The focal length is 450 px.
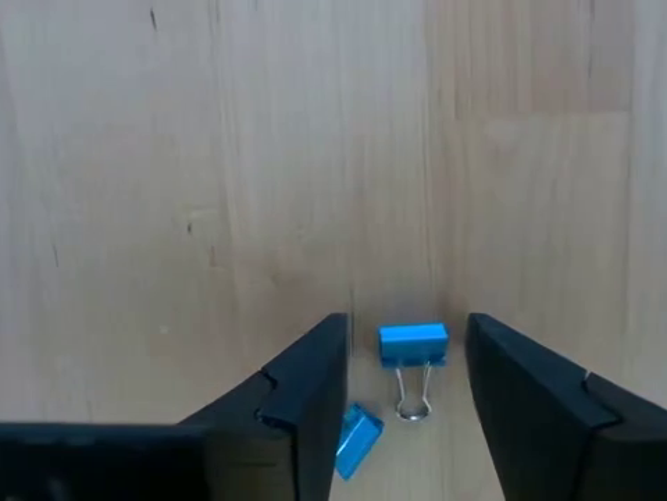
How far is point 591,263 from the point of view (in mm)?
104

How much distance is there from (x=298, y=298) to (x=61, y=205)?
0.06 m

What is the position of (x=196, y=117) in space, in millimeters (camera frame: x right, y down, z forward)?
(-30, -29, 100)

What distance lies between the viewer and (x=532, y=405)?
6.7 centimetres

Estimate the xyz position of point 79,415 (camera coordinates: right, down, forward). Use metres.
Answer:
(-0.062, 0.040, 0.112)

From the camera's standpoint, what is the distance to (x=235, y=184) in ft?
0.34

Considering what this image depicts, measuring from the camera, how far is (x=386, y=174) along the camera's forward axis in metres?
0.10

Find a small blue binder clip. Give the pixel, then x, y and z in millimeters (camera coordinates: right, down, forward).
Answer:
(413, 345), at (19, 22, 103)

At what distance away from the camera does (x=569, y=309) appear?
0.349 feet

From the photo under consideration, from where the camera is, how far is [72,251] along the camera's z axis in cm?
10.5

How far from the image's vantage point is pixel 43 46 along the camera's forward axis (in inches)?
3.86

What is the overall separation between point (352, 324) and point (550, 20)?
81mm

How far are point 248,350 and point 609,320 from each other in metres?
0.09

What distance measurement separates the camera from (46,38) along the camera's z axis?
0.10 m

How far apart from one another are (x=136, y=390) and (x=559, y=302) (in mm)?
105
